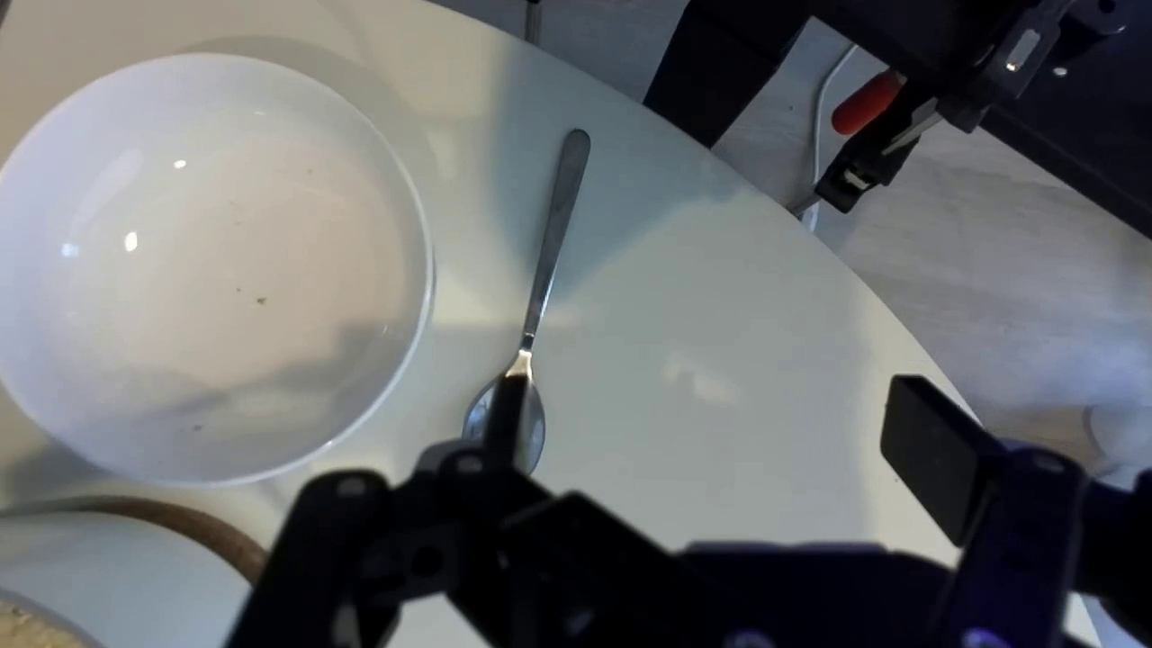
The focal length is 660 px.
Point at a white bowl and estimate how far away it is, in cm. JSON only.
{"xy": [193, 297], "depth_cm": 31.0}
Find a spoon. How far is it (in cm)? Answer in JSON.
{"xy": [539, 301], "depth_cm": 33.7}
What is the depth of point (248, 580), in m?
0.30
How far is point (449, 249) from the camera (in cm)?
33.4
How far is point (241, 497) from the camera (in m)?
0.31
